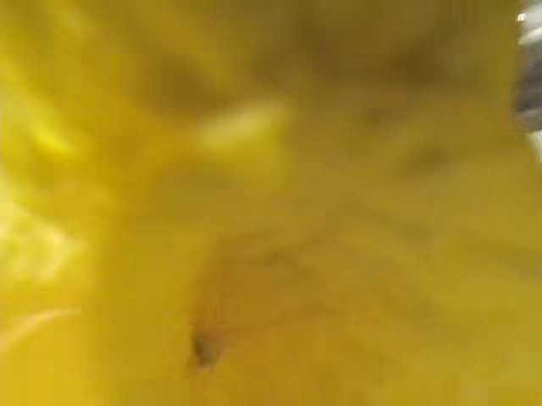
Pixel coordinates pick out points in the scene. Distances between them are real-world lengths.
Between the spot at pixel (68,233) and the spot at pixel (76,16), how far is it?
3.3 inches.

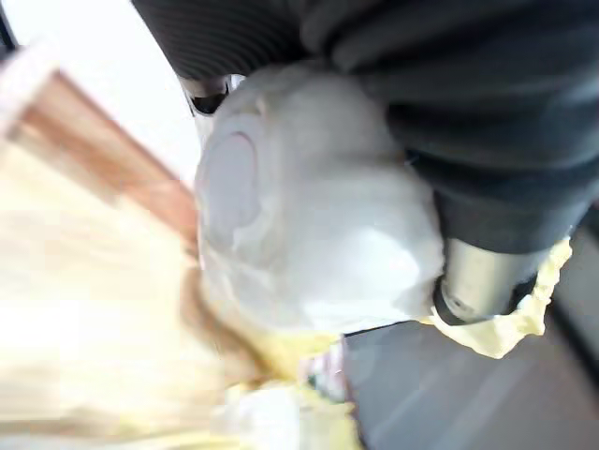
Between the spot at pixel (385,183) and the spot at pixel (233,63), how far is it?
2.4 inches.

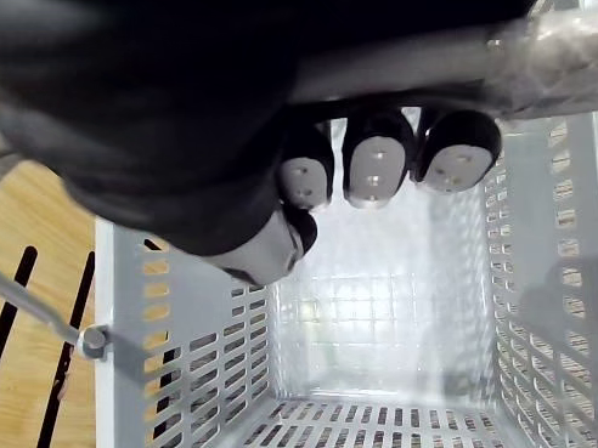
Between the spot at pixel (305,85) and the spot at pixel (109,333), how far is it?
7.5 inches.

